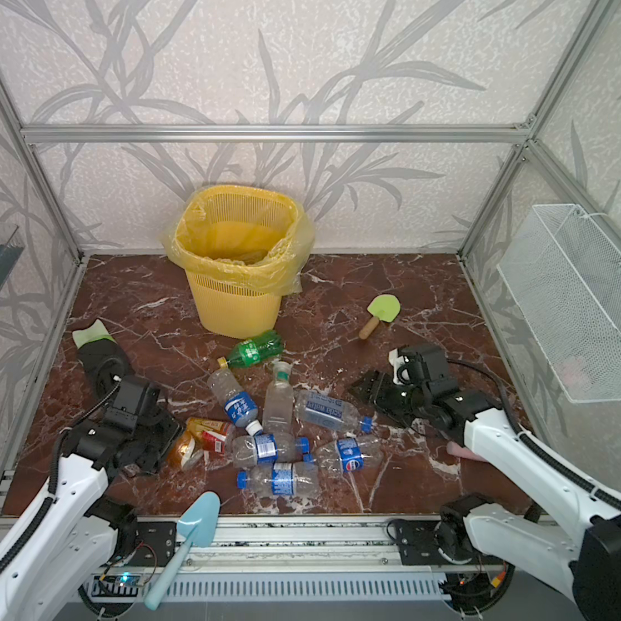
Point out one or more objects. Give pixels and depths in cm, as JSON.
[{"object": "green plastic soda bottle", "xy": [269, 345], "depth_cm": 97.3}, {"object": "green trowel wooden handle", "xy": [386, 307], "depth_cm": 110.7}, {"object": "aluminium frame rail", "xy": [31, 134], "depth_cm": 96.1}]
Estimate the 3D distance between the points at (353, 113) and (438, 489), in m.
0.838
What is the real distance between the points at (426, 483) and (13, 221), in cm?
109.6
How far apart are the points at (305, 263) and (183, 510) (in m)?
0.543
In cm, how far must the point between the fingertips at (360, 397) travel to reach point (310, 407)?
10.7
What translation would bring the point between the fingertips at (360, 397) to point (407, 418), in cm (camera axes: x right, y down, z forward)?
4.6, 0.1, -13.6
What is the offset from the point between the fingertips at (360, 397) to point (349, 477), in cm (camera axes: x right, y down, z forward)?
-3.0, 15.6, -2.6
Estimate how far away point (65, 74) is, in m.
0.883
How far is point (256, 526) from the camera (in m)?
0.782
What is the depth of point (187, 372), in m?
0.986
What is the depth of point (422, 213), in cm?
119.9
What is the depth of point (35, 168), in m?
1.015
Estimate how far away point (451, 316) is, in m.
1.098
